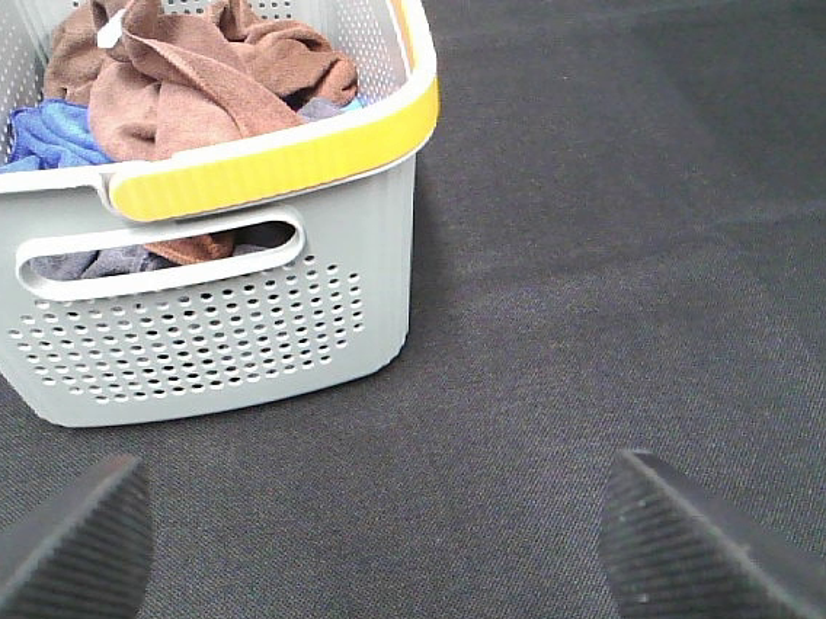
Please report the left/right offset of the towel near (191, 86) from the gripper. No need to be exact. 102 millimetres left.
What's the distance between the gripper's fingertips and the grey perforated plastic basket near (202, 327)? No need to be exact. Approx. 242 millimetres.
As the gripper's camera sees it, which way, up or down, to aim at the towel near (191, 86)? Up.
